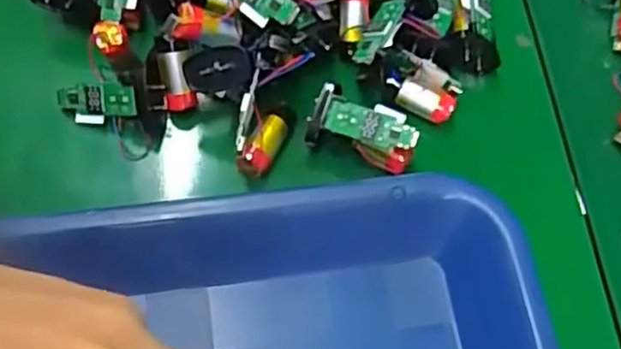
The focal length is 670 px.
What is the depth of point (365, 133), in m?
0.317
